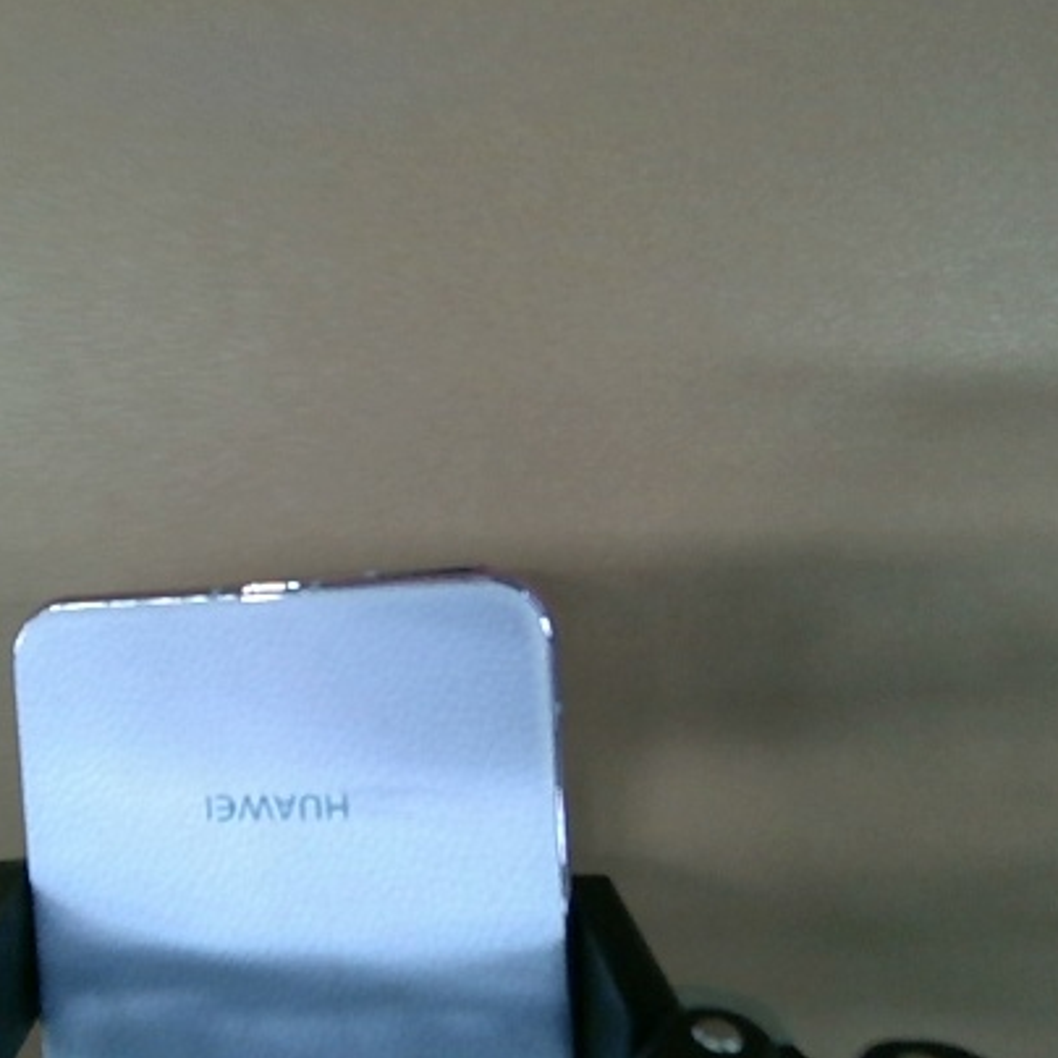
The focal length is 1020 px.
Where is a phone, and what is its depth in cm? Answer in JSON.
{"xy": [297, 820], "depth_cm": 13.4}
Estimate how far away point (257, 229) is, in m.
0.155
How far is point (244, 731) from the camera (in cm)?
13.4
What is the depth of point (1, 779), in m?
0.161
